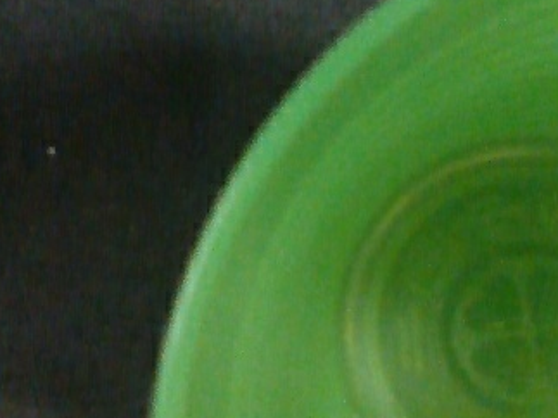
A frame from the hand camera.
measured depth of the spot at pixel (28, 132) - 0.15 meters
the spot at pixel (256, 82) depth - 0.15 meters
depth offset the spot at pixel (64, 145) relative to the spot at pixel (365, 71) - 0.08 meters
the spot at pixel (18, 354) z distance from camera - 0.15 meters
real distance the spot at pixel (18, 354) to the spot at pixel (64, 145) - 0.03 meters
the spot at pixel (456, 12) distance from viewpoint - 0.07 meters
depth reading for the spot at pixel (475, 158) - 0.14 meters
